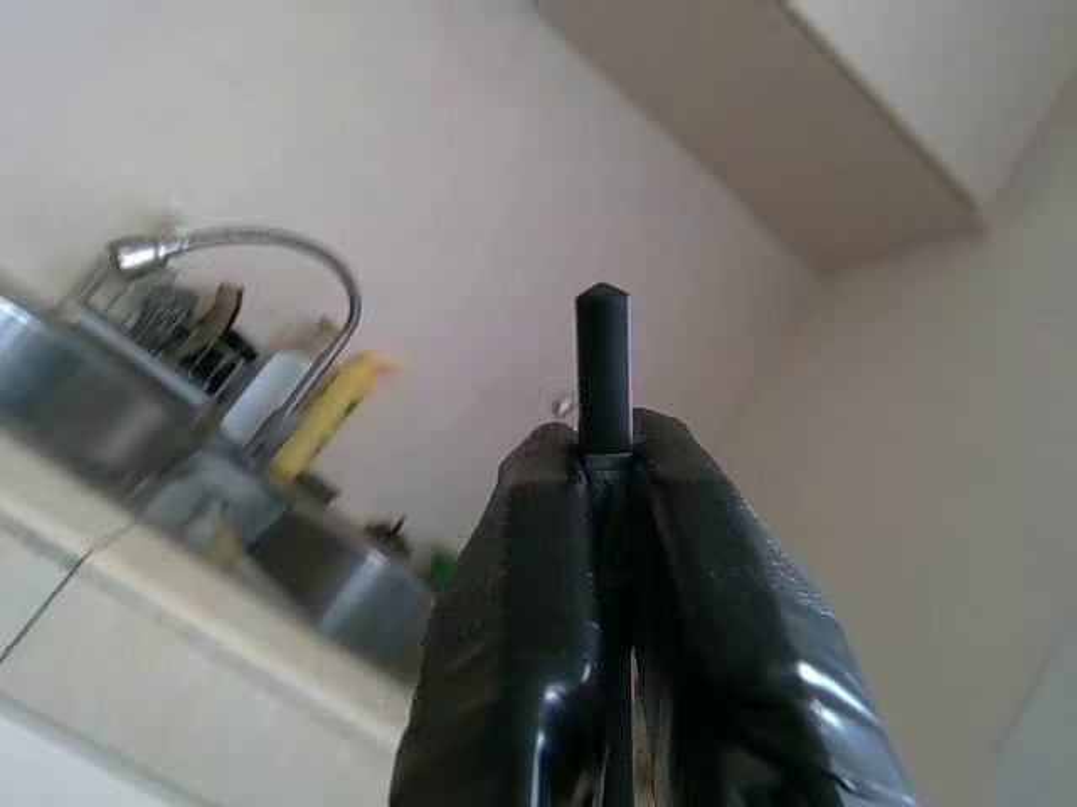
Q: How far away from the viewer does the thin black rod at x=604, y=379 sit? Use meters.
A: Depth: 0.084 m.
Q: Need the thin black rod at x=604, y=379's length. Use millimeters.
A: It comes to about 21 mm.
